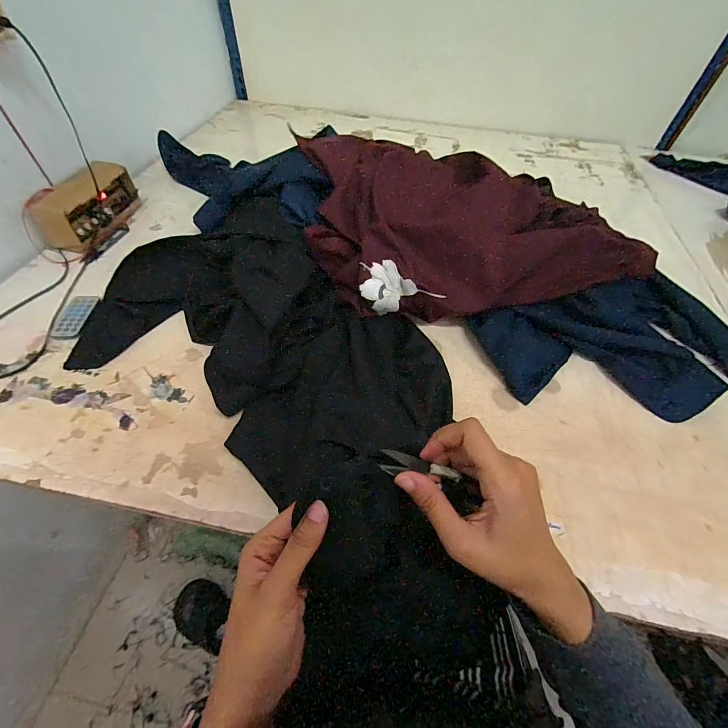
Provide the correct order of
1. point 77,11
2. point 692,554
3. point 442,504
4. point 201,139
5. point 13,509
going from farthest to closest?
point 201,139, point 13,509, point 77,11, point 692,554, point 442,504

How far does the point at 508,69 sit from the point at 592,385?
1.074 meters

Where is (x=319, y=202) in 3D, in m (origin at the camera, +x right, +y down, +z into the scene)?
(-0.072, -0.260, 0.559)

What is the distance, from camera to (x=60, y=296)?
1.838 ft

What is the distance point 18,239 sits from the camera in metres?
0.576

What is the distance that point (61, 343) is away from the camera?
0.500 metres

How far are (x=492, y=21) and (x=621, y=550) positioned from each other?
1.302 meters

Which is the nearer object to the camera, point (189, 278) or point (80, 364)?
point (80, 364)

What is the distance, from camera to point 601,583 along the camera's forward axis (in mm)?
359

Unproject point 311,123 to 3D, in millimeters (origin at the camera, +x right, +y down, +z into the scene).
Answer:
(-166, -767, 1110)

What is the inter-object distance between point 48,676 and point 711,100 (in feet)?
8.037

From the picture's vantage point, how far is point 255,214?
22.50 inches

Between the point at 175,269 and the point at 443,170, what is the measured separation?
0.457 metres

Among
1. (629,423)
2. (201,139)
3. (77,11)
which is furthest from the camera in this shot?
(201,139)

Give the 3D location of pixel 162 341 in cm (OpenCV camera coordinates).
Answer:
(-29.6, -3.3, 51.2)

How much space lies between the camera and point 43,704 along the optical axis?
791 millimetres

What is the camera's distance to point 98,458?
0.411 meters

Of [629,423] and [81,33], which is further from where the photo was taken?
[81,33]

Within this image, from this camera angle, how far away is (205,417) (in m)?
0.447

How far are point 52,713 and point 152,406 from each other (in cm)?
93.8

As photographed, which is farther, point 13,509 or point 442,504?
point 13,509

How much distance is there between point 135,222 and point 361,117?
0.795 m

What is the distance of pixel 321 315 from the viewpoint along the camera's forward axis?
0.502 m
